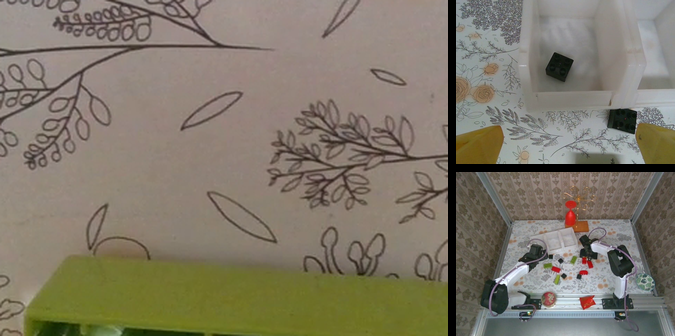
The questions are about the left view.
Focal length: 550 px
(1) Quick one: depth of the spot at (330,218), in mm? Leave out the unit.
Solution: 90
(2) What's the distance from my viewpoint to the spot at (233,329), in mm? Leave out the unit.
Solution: 72
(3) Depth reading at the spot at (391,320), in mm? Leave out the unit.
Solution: 76
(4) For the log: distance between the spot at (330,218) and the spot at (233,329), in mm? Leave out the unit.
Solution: 28
